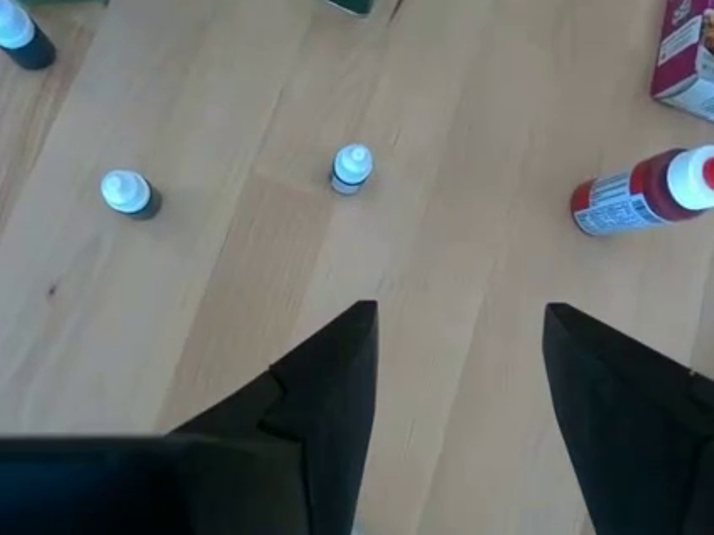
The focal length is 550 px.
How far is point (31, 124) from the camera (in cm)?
26.2
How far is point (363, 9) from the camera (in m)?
0.303
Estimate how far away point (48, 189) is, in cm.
26.1
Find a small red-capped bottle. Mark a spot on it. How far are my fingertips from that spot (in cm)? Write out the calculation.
Where the fingertips would meet: at (469, 327), depth ≈ 10.9 cm
Small red-capped bottle: at (682, 183), depth ≈ 24.4 cm
Forward = object depth - fingertip depth = 24.4 - 10.9 = 13.5 cm
Right of the fingertips ≈ 10.8 cm
Down from the fingertips ≈ -4.1 cm
Total distance = √(forward² + right² + down²) = √(13.5² + 10.8² + (-4.1)²) = 17.8 cm
